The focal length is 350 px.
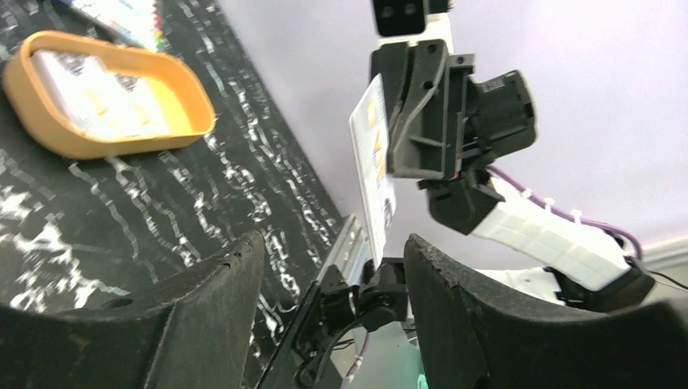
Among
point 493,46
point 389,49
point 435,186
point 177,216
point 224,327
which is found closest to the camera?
point 224,327

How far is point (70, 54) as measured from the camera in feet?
1.03

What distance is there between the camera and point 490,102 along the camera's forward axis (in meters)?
0.30

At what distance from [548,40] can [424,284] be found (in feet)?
2.02

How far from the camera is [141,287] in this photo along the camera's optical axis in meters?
0.31

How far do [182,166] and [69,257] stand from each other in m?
0.17

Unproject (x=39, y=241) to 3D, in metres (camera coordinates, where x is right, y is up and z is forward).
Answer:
(-0.224, -0.033, 0.260)

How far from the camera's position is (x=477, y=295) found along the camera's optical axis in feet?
0.26

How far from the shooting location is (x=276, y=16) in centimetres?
66.5

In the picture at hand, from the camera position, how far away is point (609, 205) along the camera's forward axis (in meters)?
0.66

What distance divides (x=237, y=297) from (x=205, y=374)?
28 mm

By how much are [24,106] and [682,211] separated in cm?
95.1

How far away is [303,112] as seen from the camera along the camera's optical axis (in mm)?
725

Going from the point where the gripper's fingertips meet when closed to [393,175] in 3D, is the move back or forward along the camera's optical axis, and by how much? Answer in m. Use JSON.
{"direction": "forward", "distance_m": 0.054}

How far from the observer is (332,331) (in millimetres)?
515

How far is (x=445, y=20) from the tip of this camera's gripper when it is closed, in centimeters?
22.5

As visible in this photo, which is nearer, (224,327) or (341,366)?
(224,327)

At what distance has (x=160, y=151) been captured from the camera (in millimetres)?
395

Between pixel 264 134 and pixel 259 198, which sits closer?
pixel 259 198

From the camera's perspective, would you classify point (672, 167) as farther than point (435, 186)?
Yes

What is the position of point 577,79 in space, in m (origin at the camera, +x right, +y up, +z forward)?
(0.397, 0.198, 0.575)

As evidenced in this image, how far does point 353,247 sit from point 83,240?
0.52 m

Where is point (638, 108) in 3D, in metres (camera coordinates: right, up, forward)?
(0.499, 0.149, 0.574)

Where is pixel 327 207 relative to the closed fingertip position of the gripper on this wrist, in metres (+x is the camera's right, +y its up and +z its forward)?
(-0.018, -0.002, 0.563)

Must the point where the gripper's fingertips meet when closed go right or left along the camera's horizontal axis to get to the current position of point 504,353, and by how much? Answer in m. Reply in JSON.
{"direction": "right", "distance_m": 0.031}

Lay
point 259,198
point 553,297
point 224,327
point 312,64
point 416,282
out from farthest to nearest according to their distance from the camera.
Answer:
point 312,64 > point 259,198 > point 553,297 > point 416,282 > point 224,327

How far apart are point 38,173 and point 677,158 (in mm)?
884
